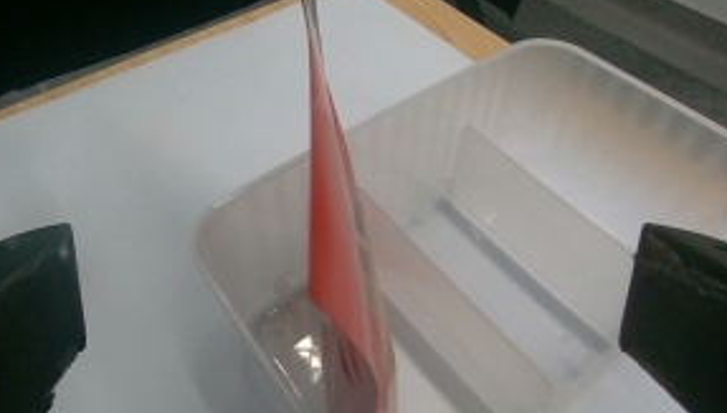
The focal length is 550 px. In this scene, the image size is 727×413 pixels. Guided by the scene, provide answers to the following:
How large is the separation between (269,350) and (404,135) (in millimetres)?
133

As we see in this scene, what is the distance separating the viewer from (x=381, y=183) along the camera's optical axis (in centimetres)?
30.1

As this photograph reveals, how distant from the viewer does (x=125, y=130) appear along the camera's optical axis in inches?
15.24

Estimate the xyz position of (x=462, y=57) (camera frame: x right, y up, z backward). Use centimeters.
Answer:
(7.8, 12.0, -45.4)

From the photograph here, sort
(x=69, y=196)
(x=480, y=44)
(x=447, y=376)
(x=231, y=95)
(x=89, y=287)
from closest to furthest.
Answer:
1. (x=447, y=376)
2. (x=89, y=287)
3. (x=69, y=196)
4. (x=231, y=95)
5. (x=480, y=44)

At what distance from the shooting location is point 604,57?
1526 millimetres

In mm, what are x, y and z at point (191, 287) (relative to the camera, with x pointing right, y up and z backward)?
(-100, -47, -309)

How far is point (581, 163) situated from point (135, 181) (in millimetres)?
280

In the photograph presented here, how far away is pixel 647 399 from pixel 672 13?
5.029ft

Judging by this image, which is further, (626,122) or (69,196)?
(69,196)

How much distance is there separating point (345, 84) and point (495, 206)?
0.17 m

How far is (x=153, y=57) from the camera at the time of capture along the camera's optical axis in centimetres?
44.6

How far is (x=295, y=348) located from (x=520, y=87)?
0.636 feet

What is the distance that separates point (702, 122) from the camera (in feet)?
0.90

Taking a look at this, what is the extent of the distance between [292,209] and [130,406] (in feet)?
0.42

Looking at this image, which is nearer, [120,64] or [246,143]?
[246,143]

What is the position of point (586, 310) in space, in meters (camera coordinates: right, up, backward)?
(0.116, -0.055, -0.303)

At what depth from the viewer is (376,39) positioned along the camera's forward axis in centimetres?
46.5

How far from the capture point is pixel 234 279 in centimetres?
26.0

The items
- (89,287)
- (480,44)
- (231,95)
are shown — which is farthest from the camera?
(480,44)

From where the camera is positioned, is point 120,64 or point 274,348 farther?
point 120,64

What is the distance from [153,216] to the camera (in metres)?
0.34

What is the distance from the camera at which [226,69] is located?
0.43m
